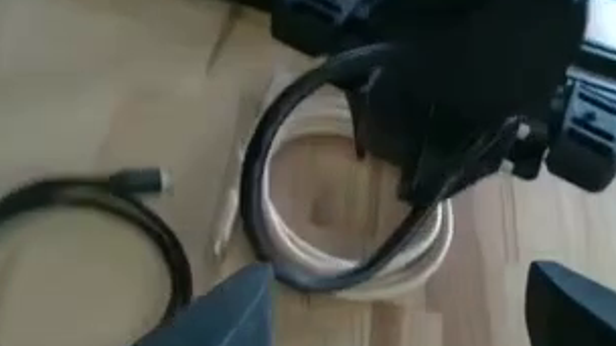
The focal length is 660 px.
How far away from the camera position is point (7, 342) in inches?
12.55

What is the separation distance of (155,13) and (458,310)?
0.296m

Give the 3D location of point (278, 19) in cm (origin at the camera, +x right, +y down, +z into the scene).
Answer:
(-1.4, -7.7, 32.9)

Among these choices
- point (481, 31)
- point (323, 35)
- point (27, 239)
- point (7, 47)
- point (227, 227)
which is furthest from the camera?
point (7, 47)

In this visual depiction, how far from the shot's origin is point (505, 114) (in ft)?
0.715

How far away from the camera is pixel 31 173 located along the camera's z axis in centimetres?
37.7

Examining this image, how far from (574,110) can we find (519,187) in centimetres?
16.7

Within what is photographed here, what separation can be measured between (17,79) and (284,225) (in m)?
0.189

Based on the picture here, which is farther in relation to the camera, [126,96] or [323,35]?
[126,96]

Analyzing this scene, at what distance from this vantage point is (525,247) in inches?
17.22

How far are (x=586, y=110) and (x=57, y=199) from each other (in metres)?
0.283

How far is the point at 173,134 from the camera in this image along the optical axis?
418 mm

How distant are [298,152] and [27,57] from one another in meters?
0.182

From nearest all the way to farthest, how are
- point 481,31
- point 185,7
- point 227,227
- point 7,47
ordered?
point 481,31 < point 227,227 < point 7,47 < point 185,7

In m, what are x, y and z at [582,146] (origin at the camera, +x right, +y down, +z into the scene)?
(0.129, -0.012, 0.299)

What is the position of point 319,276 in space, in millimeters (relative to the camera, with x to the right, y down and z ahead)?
(7, 59, 372)

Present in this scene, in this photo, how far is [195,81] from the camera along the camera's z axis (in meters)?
0.449

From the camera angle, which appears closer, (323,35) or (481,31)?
(481,31)

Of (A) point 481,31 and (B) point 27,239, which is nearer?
(A) point 481,31

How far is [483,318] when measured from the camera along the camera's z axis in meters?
0.395

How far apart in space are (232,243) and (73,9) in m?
0.210

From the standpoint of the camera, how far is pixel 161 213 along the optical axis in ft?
1.254

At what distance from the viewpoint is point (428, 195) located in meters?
0.248
